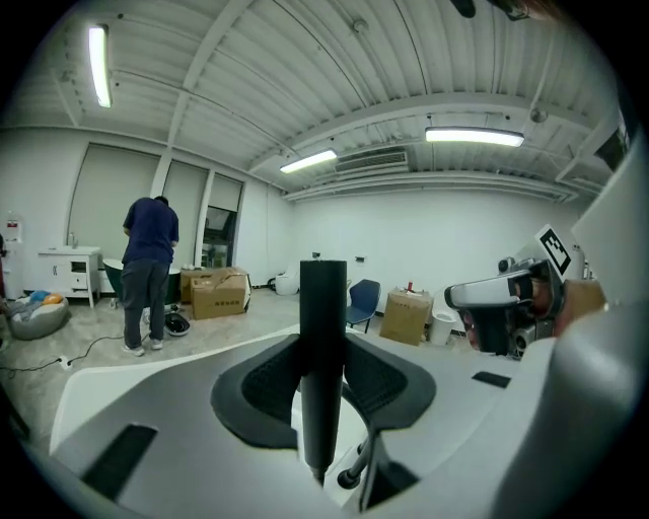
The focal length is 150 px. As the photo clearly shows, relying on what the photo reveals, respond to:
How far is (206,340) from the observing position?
131.2 centimetres

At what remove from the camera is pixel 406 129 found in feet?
4.81

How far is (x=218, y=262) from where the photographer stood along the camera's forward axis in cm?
297.2

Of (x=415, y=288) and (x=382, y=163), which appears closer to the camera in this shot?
(x=382, y=163)

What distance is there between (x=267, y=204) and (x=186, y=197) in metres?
1.79

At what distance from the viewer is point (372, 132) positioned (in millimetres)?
1675

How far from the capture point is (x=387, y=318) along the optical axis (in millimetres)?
1915

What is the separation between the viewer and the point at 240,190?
9.964ft

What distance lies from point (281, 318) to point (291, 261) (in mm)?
2101

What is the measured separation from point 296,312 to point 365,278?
149.3 centimetres

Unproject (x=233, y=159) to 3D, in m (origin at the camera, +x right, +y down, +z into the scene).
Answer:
(-1.699, -2.020, 2.458)

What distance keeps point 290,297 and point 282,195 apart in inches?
103.59

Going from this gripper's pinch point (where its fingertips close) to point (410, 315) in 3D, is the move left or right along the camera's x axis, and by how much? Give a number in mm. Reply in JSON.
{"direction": "right", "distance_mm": 1170}

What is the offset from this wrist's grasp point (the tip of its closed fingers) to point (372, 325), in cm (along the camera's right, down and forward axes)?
(87.4, 102.4, 223.9)

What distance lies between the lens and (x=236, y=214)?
3.07m

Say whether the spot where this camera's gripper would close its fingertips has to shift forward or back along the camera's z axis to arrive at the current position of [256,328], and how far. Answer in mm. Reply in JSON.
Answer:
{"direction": "forward", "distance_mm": 1693}

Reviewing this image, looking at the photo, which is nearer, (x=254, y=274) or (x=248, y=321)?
(x=248, y=321)

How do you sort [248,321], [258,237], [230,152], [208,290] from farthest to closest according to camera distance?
[258,237]
[230,152]
[248,321]
[208,290]

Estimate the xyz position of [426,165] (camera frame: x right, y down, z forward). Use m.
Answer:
(1.882, -1.690, 2.104)

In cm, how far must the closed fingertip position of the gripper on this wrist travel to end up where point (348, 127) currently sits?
219.6

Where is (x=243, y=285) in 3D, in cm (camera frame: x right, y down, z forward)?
(-108.8, 34.7, 205.1)

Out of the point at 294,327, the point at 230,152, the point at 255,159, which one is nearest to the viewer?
the point at 294,327

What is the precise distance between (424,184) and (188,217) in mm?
4368

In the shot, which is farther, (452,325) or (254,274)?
(254,274)

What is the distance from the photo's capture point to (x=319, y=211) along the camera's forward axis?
362.7cm

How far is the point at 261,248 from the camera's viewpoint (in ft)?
11.61

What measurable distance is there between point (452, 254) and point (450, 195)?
1053mm
